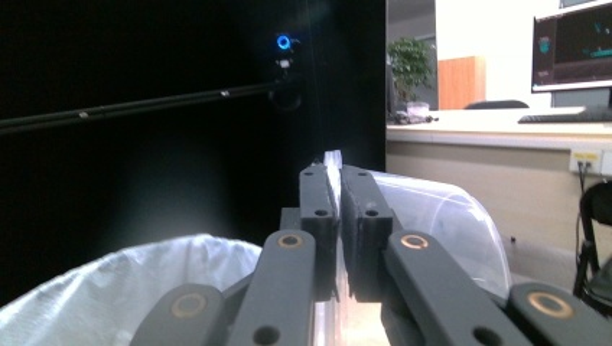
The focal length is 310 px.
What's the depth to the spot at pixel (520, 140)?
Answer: 1.24 m
